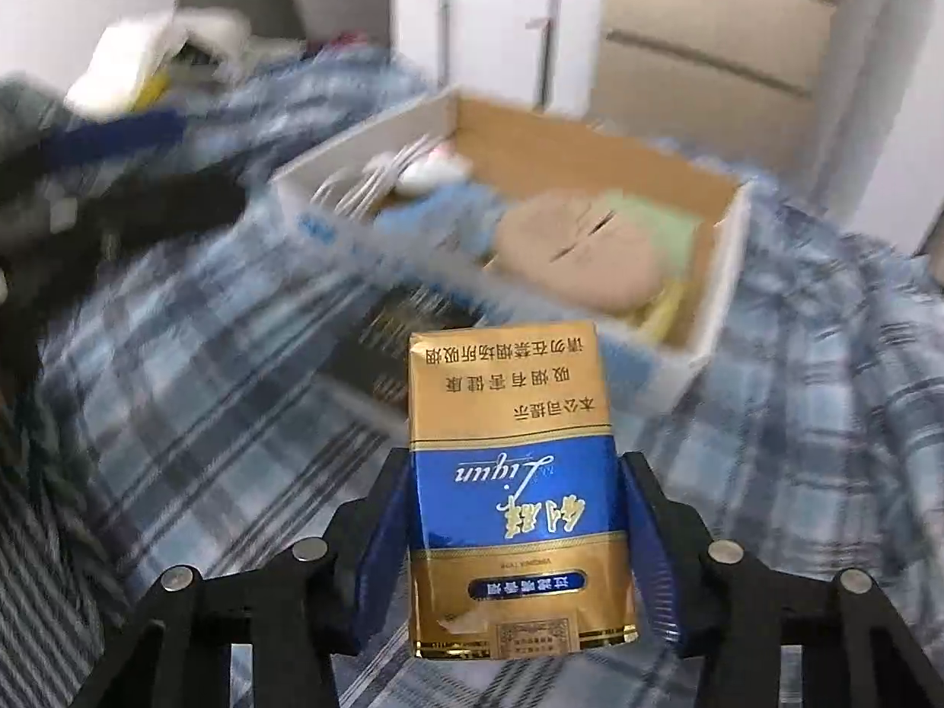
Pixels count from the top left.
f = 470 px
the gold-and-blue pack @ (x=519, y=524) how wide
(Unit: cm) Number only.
4.8
